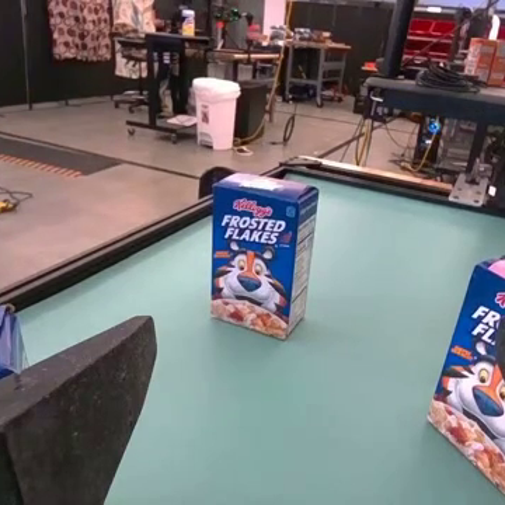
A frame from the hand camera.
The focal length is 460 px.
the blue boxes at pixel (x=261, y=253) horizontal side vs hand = left
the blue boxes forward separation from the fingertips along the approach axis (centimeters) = 24.2
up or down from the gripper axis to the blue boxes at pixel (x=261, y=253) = down
